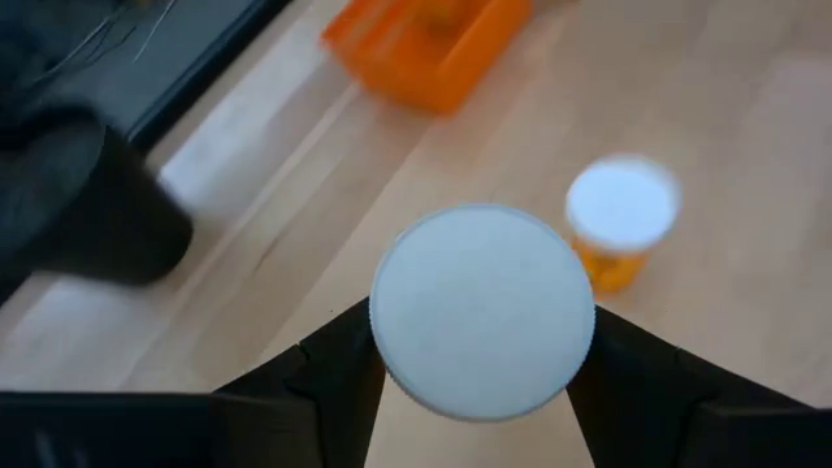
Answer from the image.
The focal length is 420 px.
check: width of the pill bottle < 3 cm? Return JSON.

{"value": false}

